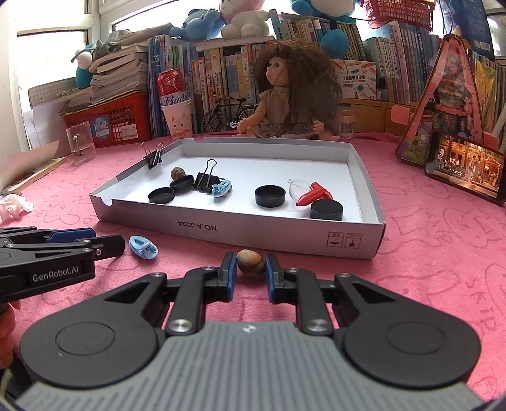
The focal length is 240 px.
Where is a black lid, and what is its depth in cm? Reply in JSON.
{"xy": [324, 209], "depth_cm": 22.3}
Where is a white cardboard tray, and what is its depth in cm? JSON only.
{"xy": [252, 163], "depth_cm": 36.8}
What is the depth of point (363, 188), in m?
0.238
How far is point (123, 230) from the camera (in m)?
0.226
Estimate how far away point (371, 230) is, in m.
0.157
